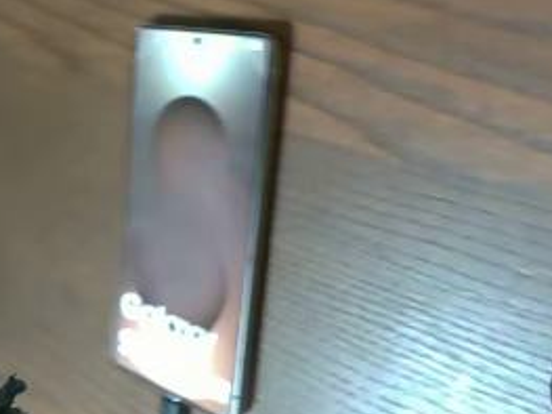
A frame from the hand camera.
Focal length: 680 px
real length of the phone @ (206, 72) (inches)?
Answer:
6.3 inches
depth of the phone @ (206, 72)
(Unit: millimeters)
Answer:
278 millimeters
